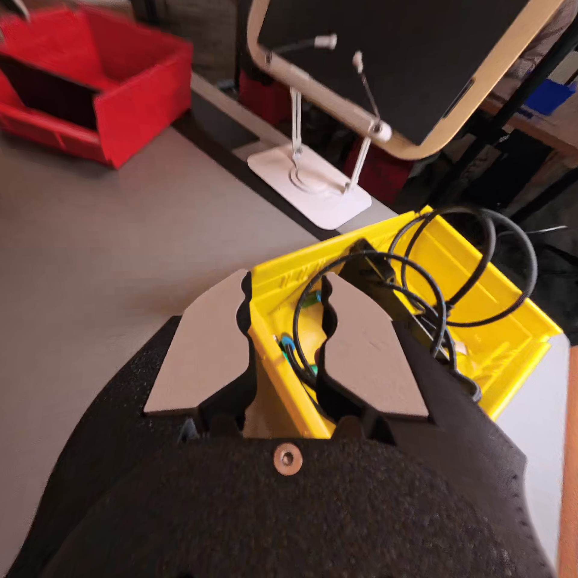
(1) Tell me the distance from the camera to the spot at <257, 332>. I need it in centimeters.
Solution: ~24.2 centimeters
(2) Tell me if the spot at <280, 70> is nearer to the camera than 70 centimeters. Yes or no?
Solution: yes
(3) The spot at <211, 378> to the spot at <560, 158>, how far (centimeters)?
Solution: ~263.5 centimeters
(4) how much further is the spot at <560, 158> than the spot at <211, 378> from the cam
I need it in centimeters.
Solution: ~159.5 centimeters
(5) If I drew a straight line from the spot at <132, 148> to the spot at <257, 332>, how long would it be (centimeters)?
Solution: ~38.5 centimeters
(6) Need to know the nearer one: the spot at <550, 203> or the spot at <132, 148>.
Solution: the spot at <132, 148>
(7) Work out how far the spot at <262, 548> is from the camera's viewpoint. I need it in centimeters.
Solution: ~3.9 centimeters
